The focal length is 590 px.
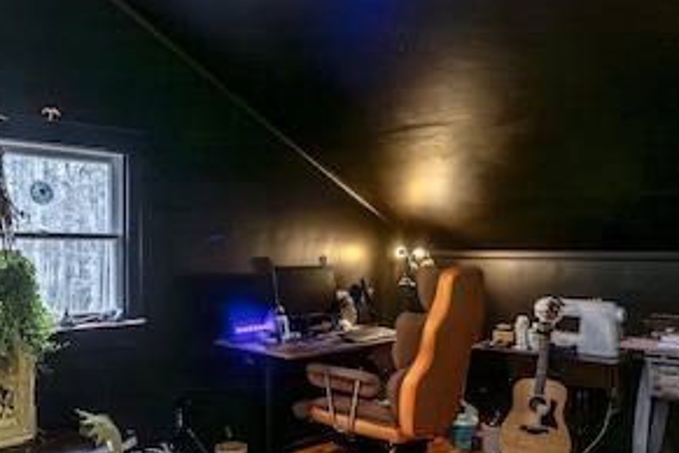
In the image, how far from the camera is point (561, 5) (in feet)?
8.64

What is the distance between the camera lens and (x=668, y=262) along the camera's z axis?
4.22 metres

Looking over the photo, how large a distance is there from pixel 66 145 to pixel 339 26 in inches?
56.9

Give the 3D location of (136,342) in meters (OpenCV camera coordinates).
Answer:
(-1.11, 0.63, 3.01)

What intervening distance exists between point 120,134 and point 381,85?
1.39 meters

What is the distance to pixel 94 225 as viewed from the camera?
2982mm

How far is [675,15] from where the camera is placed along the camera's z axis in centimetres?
261

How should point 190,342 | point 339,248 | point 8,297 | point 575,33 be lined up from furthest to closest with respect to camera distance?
point 339,248
point 190,342
point 575,33
point 8,297

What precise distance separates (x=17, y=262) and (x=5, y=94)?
84 centimetres

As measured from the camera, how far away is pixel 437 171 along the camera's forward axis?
3974 millimetres

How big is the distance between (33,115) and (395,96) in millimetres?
1859

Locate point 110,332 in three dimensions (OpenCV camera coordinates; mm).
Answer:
(-1197, 555, 2875)

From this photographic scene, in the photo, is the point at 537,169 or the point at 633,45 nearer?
the point at 633,45

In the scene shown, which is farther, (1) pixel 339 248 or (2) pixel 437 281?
(1) pixel 339 248

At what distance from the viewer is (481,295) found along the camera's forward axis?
124 inches

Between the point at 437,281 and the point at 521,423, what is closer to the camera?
the point at 437,281

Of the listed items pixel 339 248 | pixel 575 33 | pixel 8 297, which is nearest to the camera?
pixel 8 297

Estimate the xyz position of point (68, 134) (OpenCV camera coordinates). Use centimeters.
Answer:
(-135, -46, 276)

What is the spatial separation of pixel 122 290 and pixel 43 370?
65cm

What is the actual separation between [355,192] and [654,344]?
2.02m

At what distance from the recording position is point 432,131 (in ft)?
11.7

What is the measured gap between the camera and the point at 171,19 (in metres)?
3.14

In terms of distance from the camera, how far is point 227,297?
3.57 m
